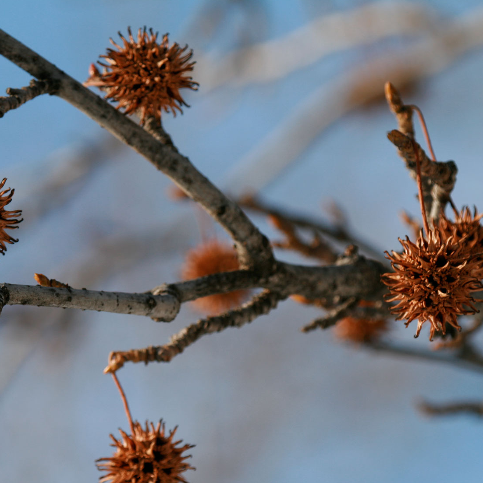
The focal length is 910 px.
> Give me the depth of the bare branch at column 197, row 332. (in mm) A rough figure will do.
318 mm
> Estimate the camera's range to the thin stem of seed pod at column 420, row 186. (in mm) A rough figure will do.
284 mm
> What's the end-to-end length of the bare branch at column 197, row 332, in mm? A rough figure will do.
68 mm
